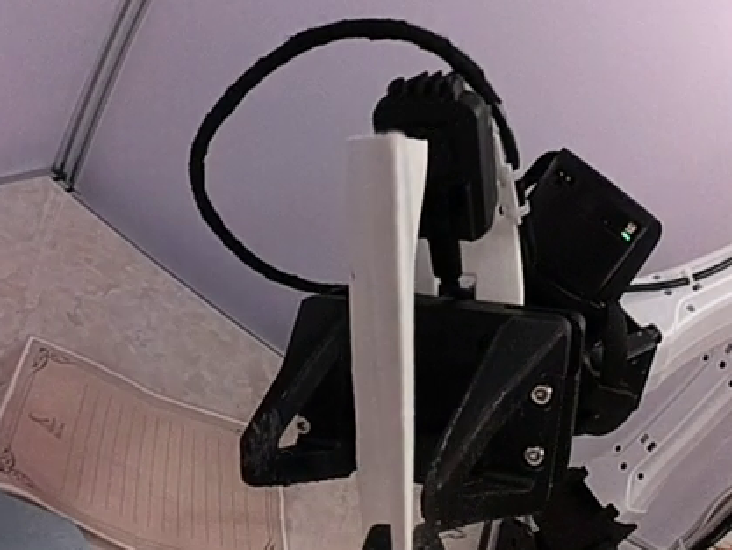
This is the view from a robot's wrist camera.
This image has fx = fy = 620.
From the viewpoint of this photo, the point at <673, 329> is 33.7 centimetres away.
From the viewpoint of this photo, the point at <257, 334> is 79.5 centimetres away.
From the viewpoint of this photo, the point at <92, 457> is 45.2 centimetres away.
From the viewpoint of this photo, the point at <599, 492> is 48.7 centimetres away.
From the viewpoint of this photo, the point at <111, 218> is 83.3 centimetres away.
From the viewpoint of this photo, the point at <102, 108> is 79.9 centimetres away.
